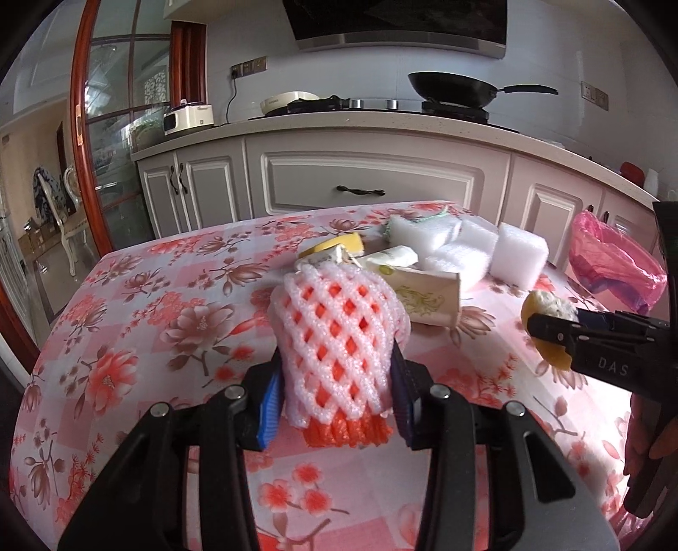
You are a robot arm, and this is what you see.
the table near (140, 304) distance from pixel (121, 312):
3.0 centimeters
the black wok near (455, 90) ↔ pixel (485, 365) distance:
75.0 centimeters
deeper of the table near (140, 304) and the black wok near (455, 90):
The black wok
lens-to-pixel (121, 312) distance:
24.2 centimeters
pixel (190, 313) range from camera:
24.6 centimeters
depth of pixel (145, 331):
22.0 centimeters
pixel (339, 58)/pixel (485, 365) farther from lens:
Pixel (339, 58)
foreground pick, pixel (479, 299) vs pixel (134, 266):
Pixel (479, 299)
